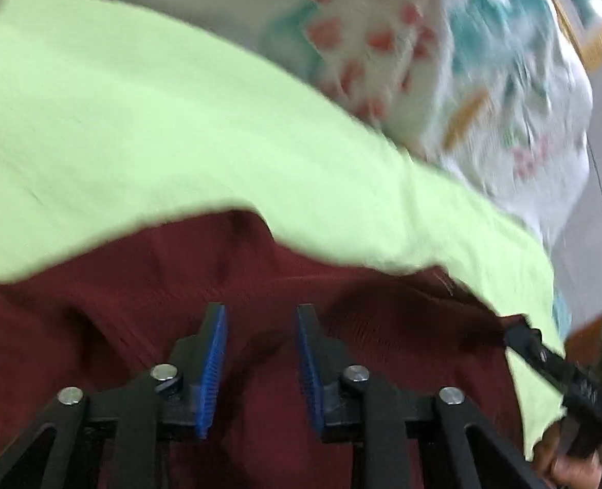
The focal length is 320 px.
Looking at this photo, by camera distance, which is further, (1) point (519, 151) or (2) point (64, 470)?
(1) point (519, 151)

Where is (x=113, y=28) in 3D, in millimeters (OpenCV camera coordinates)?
(-162, -196, 200)

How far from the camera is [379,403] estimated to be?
2.74 inches

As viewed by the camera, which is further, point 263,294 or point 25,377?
point 263,294

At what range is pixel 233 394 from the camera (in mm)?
156

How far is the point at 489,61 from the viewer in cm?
34.4

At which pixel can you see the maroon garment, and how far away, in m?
[143, 312], 0.138 m

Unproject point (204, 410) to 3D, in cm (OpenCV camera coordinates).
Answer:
(-2.3, 4.2, 7.0)

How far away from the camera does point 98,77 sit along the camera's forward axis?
0.182m

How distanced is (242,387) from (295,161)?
19.3cm

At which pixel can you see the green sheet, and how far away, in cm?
(61, 132), 15.5 cm

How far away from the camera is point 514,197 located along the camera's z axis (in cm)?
57.2

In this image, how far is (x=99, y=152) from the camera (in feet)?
0.556

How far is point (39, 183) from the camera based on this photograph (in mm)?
139

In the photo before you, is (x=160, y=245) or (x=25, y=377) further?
(x=160, y=245)

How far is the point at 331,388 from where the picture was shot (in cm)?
7.9

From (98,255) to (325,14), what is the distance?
0.309m

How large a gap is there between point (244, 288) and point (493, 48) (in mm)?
459

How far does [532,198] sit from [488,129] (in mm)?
290
